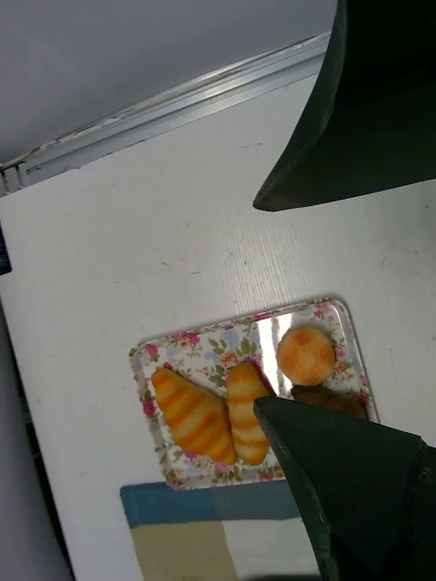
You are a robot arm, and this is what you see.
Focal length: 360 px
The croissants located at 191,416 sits 438 millimeters from the camera.
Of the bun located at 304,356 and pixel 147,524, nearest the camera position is the bun located at 304,356.
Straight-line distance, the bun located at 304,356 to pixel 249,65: 363 millimeters.
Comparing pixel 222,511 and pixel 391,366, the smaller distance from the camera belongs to pixel 391,366.
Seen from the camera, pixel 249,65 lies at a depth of 440 millimeters.
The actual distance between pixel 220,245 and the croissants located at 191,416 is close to 217 millimeters.
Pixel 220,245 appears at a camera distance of 457 millimeters.
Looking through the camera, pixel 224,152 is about 443 millimeters away.
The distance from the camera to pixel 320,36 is 415 millimeters.
